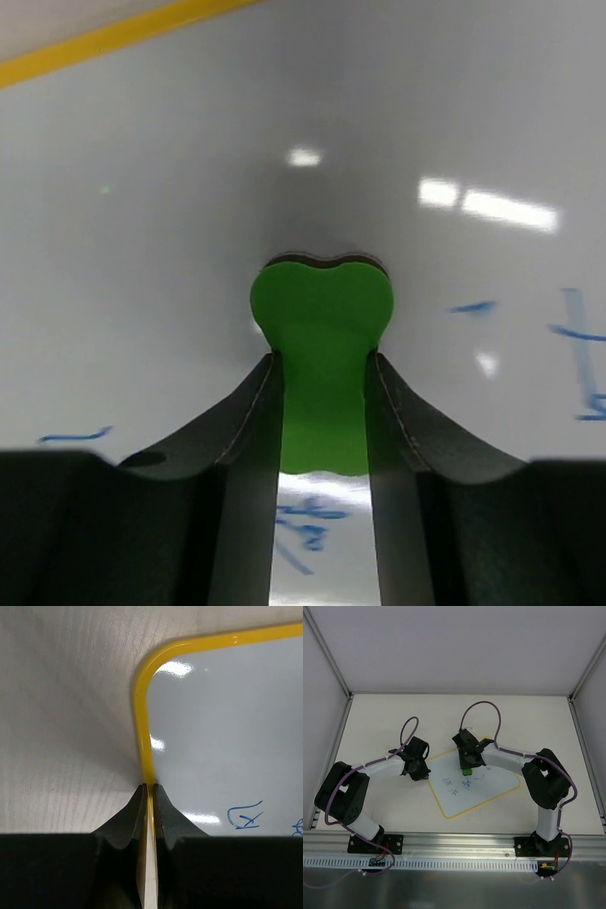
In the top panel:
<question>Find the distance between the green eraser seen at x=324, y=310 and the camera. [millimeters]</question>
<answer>Approximately 141 mm</answer>
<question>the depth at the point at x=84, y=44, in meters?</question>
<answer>Approximately 0.143 m</answer>
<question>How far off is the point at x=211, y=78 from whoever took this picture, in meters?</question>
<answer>Approximately 0.144 m</answer>
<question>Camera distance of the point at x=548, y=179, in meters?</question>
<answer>Approximately 0.144 m</answer>
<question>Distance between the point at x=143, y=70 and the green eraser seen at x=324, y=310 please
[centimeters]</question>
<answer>Approximately 8.6 cm</answer>
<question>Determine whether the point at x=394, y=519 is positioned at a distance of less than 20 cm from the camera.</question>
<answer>Yes</answer>
